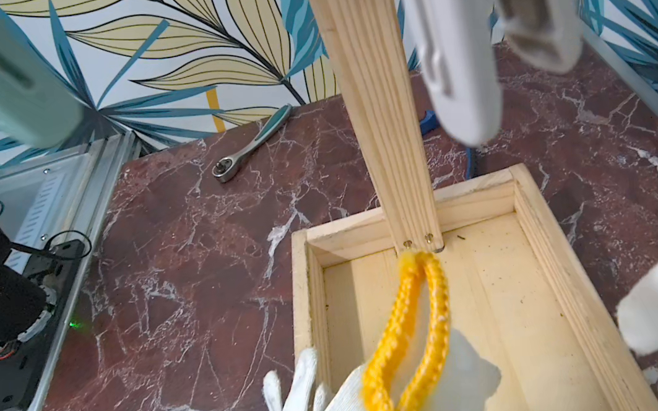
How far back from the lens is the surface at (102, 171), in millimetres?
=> 703mm
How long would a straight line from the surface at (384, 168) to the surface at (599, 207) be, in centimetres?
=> 23.6cm
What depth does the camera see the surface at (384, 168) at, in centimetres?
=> 32.3cm
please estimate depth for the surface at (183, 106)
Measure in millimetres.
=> 723mm
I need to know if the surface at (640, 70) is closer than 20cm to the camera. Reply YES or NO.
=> NO
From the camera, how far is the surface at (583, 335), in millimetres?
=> 291mm
